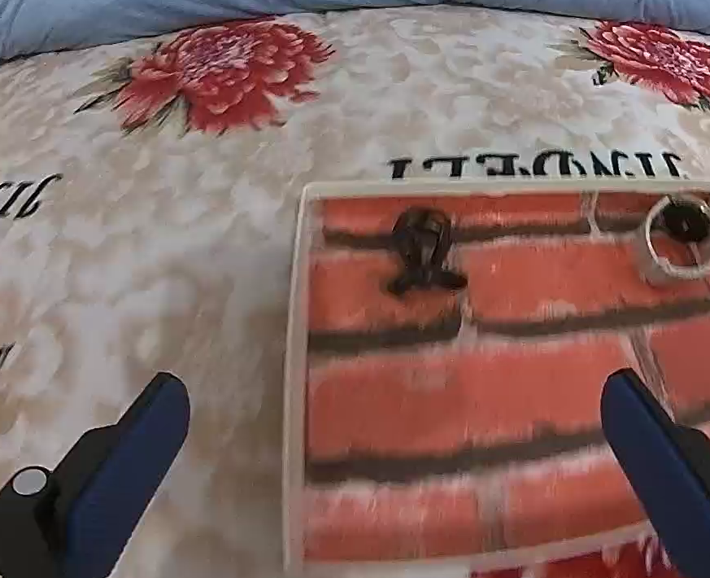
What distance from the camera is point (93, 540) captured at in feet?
0.229

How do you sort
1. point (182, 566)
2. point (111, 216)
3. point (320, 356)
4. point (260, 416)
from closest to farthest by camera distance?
point (182, 566) → point (260, 416) → point (320, 356) → point (111, 216)

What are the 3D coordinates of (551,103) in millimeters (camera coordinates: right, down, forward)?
(189, -177, 436)

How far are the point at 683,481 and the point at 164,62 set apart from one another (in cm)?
62.7

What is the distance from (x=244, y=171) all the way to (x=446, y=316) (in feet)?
0.674

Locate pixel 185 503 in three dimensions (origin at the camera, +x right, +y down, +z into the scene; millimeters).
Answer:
(-88, 111, 232)

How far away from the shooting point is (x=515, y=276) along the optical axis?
313 millimetres

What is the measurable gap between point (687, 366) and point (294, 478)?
238 mm

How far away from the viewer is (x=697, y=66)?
1.631 ft

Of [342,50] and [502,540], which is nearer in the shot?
[502,540]

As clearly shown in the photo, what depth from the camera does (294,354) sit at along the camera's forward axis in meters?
0.257

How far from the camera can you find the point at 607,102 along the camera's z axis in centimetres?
43.5

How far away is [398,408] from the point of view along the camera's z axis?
10.32 inches

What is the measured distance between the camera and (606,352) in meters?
0.274

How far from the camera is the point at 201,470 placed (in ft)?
0.798

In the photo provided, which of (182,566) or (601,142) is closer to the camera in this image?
(182,566)

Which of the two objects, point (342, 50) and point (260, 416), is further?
point (342, 50)

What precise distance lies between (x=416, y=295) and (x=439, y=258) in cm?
3.0

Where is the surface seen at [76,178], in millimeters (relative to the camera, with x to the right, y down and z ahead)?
(-258, -94, 404)

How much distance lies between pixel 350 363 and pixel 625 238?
21.8cm

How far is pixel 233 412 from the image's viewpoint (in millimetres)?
265

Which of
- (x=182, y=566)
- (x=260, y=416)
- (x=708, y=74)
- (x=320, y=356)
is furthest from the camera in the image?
(x=708, y=74)

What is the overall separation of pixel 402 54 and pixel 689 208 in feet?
1.139
